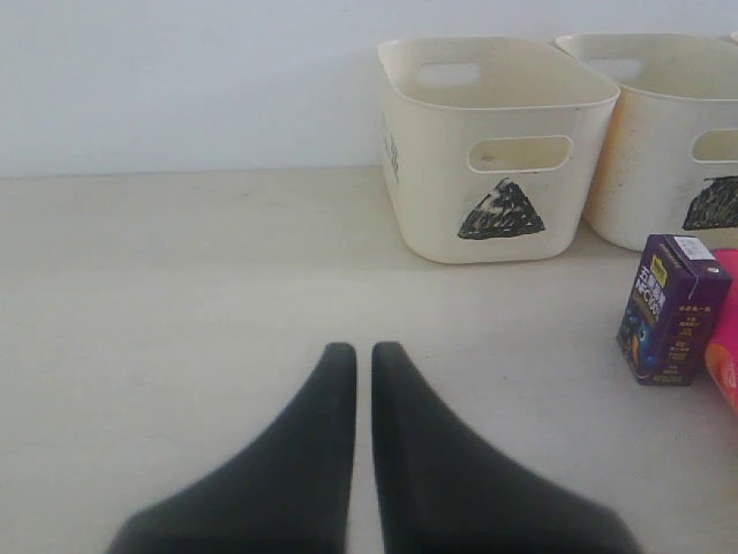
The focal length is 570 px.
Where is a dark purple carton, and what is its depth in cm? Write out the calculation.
Location: (680, 287)
Opposite edges: (651, 383), (696, 237)
Size in the image = sqrt((696 - 651)^2 + (383 - 237)^2) = 153 px
Physical size ≈ 9.7 cm
Distance from the camera = focal length * physical size / size in the image = 570 * 9.7 / 153 = 36.1 cm
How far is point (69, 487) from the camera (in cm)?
31.8
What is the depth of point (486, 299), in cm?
46.1
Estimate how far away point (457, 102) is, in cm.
67.3
